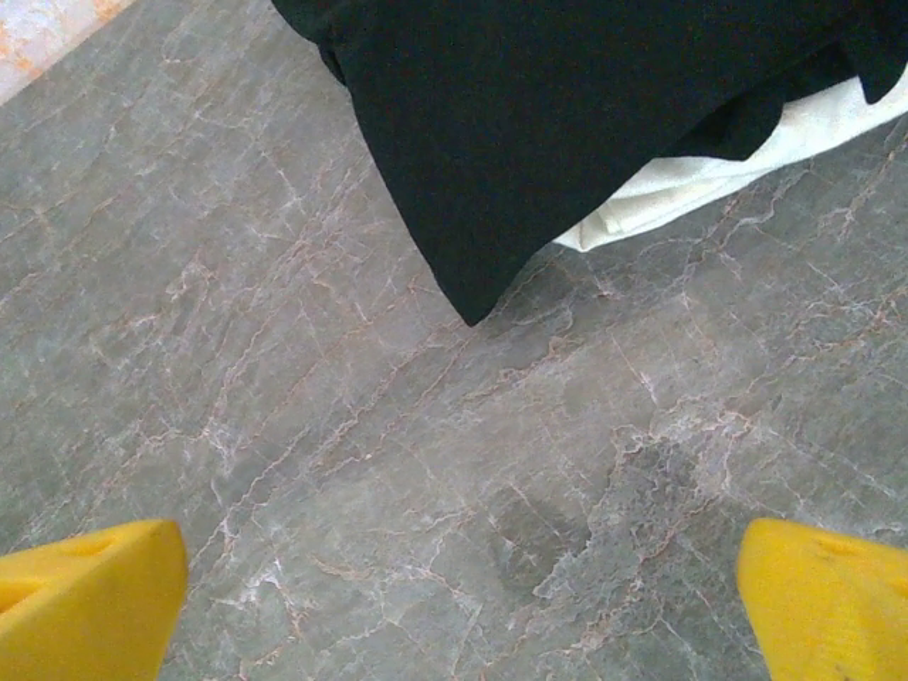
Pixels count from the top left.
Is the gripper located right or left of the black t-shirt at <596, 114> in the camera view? left
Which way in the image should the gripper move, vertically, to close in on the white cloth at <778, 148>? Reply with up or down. up
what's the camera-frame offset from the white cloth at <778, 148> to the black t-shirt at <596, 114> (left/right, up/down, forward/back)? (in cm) left: 6.4, up: 0.4 and back: 1.7
